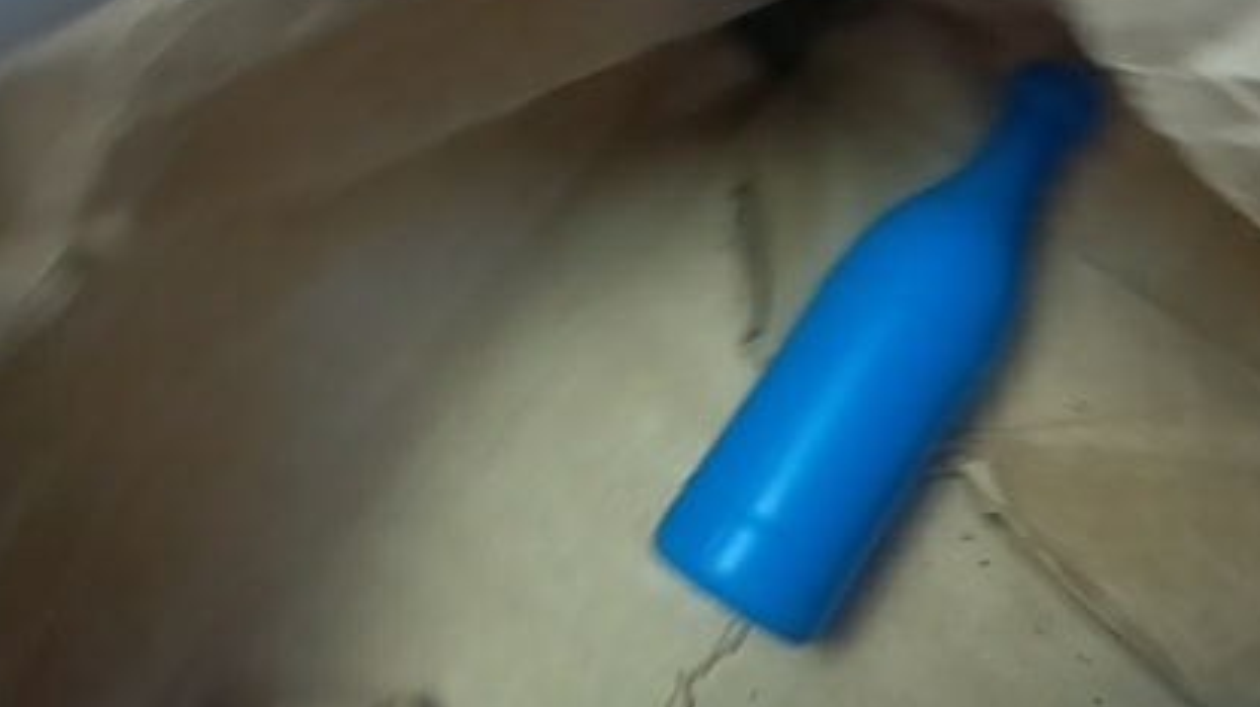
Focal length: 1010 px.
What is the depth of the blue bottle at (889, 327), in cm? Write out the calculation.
True size ≈ 3.1 cm
Edge pixels: (824, 284), (979, 386)
Apparent size = √((979 - 824)² + (386 - 284)²) = 186 px
Distance = focal length × true size / apparent size = 1010 × 3.1 / 186 = 16.8 cm
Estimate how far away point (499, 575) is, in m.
0.195
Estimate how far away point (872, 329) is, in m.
0.163
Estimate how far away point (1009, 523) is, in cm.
18.5
